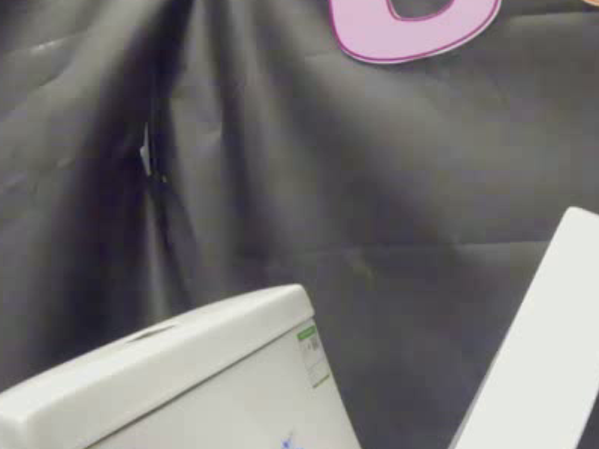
Q1. What depth would a depth sensor at the camera report for point (216, 290)?
A. 52.3 cm B. 37.4 cm C. 26.7 cm D. 73.3 cm
A1. D

Q2. Work out how far point (136, 306) is from the camera's viewpoint.
A. 97.0 cm B. 68.7 cm C. 34.5 cm D. 48.7 cm
A2. B

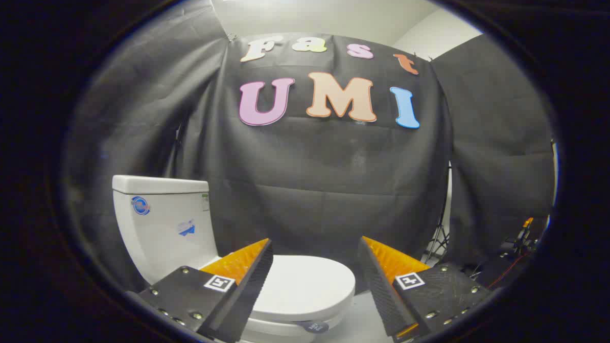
Q3. What depth would a depth sensor at the camera report for point (255, 179)?
A. 71.8 cm B. 133.1 cm
A3. A

Q4. Work out how far point (413, 185) is from the camera's viewpoint.
A. 120.2 cm B. 70.3 cm C. 41.1 cm
A4. B

